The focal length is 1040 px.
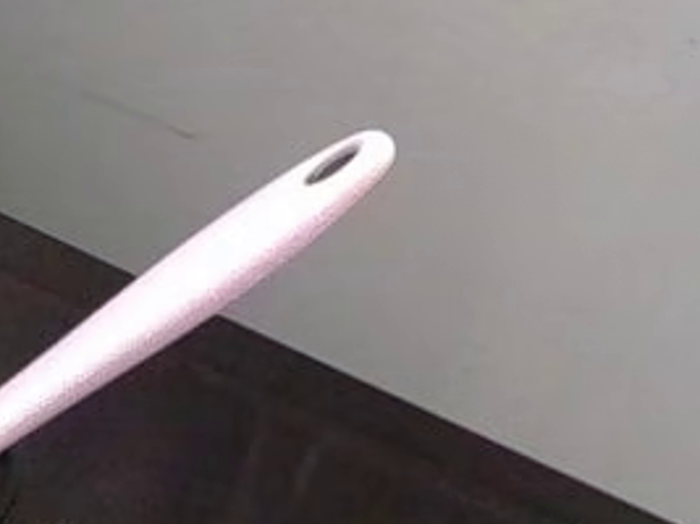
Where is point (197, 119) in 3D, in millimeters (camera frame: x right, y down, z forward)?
(-110, -103, 739)

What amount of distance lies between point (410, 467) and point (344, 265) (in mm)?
363

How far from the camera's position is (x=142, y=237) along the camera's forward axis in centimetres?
78.6

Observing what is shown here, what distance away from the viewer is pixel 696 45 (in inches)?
25.69

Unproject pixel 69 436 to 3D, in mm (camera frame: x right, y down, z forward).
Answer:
(-100, 62, 360)

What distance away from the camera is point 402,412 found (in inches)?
17.13

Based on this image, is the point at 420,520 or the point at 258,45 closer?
the point at 420,520

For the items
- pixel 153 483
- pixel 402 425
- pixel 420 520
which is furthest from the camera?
pixel 402 425

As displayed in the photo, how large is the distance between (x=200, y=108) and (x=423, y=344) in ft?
0.778

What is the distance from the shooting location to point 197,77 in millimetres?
727

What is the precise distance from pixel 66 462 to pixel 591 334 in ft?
1.546

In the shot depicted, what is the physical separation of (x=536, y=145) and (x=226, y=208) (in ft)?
0.738

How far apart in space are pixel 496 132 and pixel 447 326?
149mm

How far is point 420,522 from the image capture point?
0.382 metres

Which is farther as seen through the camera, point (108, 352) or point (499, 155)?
point (499, 155)

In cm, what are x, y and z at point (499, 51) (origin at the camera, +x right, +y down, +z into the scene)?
(9.5, -13.7, 67.8)

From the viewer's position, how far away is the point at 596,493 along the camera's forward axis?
1.430ft

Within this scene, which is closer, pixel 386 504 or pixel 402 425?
pixel 386 504

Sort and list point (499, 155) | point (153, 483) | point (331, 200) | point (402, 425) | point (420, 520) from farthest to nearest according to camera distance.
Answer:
point (499, 155) → point (402, 425) → point (420, 520) → point (153, 483) → point (331, 200)

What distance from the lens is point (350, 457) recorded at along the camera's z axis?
1.308 ft

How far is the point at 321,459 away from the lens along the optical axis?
392mm

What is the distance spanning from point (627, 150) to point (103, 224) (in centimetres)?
38.6

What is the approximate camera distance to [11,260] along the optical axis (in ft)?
1.386
